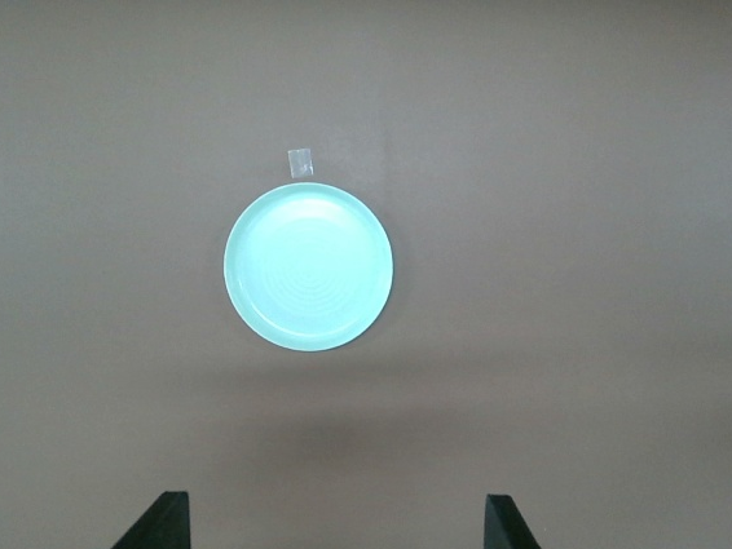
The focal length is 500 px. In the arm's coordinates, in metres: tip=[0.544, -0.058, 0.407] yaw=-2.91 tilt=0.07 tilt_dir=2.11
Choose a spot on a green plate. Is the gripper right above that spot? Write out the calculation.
Green plate: at (311, 268)
Spot straight below the gripper: (353, 313)
Error right in the image ≈ -0.046 m
Error up in the image ≈ 0.053 m
Image right, in the arm's axes = (cos(yaw), sin(yaw)) = (cos(-2.91), sin(-2.91)) = (-0.973, -0.230)
Image up, in the arm's axes = (-sin(yaw), cos(yaw)) = (0.230, -0.973)
Move = error right × image right + error up × image up = -0.046 × (-0.973, -0.230) + 0.053 × (0.230, -0.973) = (0.057, -0.041) m
Goal = tip + move = (0.544, -0.058) + (0.057, -0.041) = (0.601, -0.099) m
Length of the move = √(0.057² + (-0.041)²) = 0.070 m
Lined up (within 0.02 m)? 0.070 ≥ 0.02, so no
